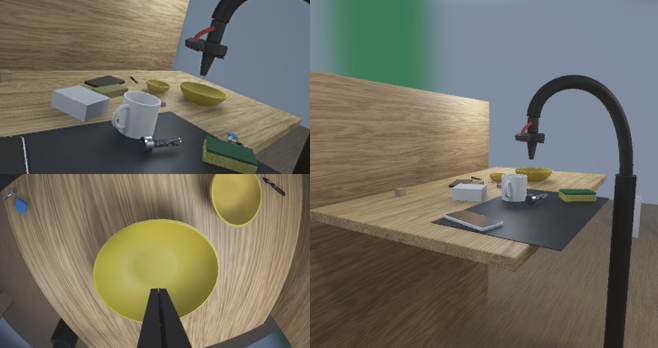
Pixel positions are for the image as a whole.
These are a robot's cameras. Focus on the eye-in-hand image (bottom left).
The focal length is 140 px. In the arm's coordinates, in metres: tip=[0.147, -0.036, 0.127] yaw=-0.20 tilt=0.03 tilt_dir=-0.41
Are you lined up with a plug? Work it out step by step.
Plug: pixel (20, 205)
Spot straight below the gripper: (152, 248)
Error right in the picture ≈ -0.223 m
Error up in the picture ≈ 0.077 m
Picture right, in the arm's axes = (cos(yaw), sin(yaw)) = (cos(-0.20), sin(-0.20)) = (0.980, -0.199)
Picture up, in the arm's axes = (-sin(yaw), cos(yaw)) = (0.199, 0.980)
Move = error right × picture right + error up × picture up = -0.223 × (0.980, -0.199) + 0.077 × (0.199, 0.980) = (-0.203, 0.120) m
Target = tip + move = (0.147, -0.036) + (-0.203, 0.120) = (-0.056, 0.084) m
Length of the move = √((-0.203)² + 0.120²) = 0.236 m
Lined up (within 0.02 m)? 0.236 ≥ 0.02, so no
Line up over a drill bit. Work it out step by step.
Drill bit: pixel (274, 186)
Spot straight below the gripper: (152, 248)
Error right in the picture ≈ 0.207 m
Error up in the picture ≈ 0.126 m
Picture right, in the arm's axes = (cos(yaw), sin(yaw)) = (cos(-0.20), sin(-0.20)) = (0.980, -0.199)
Picture up, in the arm's axes = (-sin(yaw), cos(yaw)) = (0.199, 0.980)
Move = error right × picture right + error up × picture up = 0.207 × (0.980, -0.199) + 0.126 × (0.199, 0.980) = (0.228, 0.082) m
Target = tip + move = (0.147, -0.036) + (0.228, 0.082) = (0.375, 0.046) m
Length of the move = √(0.228² + 0.082²) = 0.242 m
Already lined up (within 0.02 m)? 0.242 ≥ 0.02, so no
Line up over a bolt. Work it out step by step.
Bolt: pixel (12, 192)
Spot straight below the gripper: (152, 248)
Error right in the picture ≈ -0.237 m
Error up in the picture ≈ 0.103 m
Picture right, in the arm's axes = (cos(yaw), sin(yaw)) = (cos(-0.20), sin(-0.20)) = (0.980, -0.199)
Picture up, in the arm's axes = (-sin(yaw), cos(yaw)) = (0.199, 0.980)
Move = error right × picture right + error up × picture up = -0.237 × (0.980, -0.199) + 0.103 × (0.199, 0.980) = (-0.212, 0.148) m
Target = tip + move = (0.147, -0.036) + (-0.212, 0.148) = (-0.065, 0.112) m
Length of the move = √((-0.212)² + 0.148²) = 0.259 m
Already lined up (within 0.02 m)? 0.259 ≥ 0.02, so no
